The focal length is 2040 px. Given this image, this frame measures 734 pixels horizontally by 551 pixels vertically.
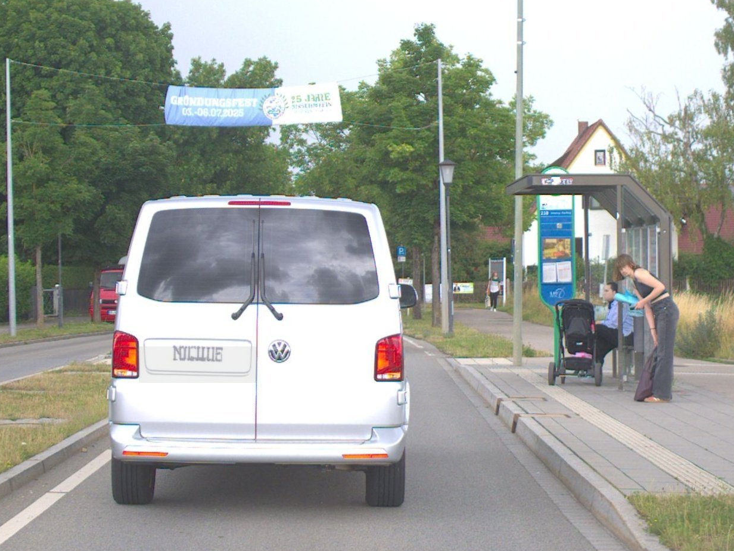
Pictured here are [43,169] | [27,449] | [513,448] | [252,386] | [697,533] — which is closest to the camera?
[697,533]

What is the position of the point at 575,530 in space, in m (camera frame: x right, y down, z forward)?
(1.24, 1.51, 12.15)

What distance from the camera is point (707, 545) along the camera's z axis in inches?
406

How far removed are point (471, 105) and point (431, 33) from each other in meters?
2.52

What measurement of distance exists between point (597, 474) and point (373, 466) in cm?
259

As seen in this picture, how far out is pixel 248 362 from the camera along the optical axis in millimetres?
11879

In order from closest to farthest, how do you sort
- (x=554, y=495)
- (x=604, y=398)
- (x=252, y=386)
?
(x=252, y=386) < (x=554, y=495) < (x=604, y=398)

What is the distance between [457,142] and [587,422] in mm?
36660

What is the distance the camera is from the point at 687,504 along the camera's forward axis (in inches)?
462

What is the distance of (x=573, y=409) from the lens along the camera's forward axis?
21.1 meters

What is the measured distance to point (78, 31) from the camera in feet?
253

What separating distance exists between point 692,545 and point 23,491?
4.91 meters

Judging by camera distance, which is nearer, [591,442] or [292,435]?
[292,435]

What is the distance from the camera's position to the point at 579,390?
24386 millimetres

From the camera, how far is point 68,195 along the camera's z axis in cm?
5437

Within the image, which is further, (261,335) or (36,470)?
(36,470)

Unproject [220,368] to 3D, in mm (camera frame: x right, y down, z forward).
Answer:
(-853, 541, 11879)

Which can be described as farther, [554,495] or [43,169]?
[43,169]

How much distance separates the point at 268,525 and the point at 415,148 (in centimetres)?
4212

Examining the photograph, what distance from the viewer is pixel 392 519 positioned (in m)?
12.3

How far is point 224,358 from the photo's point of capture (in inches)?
467

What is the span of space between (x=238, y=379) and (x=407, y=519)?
1.37m

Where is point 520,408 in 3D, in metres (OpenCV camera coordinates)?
(1.61, 1.39, 21.46)
